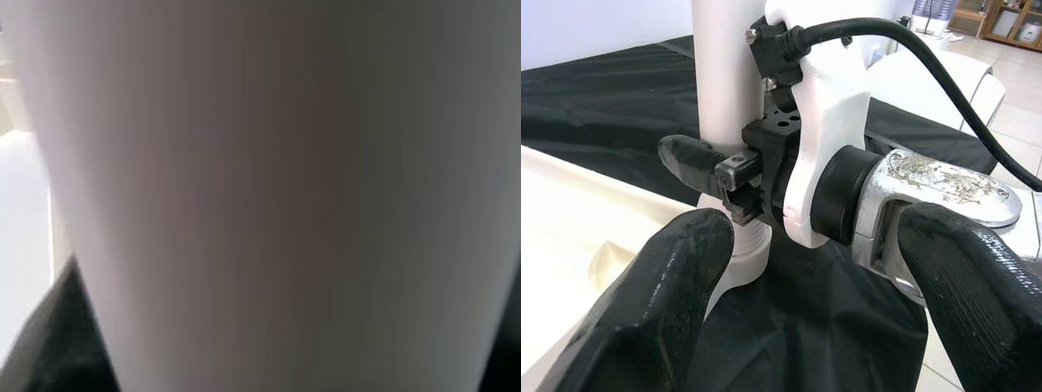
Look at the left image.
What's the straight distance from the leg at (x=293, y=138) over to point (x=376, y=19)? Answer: approx. 11mm
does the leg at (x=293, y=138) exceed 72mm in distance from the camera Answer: no
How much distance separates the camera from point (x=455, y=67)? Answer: approx. 43mm
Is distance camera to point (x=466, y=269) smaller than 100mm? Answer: yes
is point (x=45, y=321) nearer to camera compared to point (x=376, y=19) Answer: no
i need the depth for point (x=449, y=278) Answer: approx. 56mm
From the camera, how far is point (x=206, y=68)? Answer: approx. 42mm
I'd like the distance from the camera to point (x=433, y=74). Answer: approx. 43mm
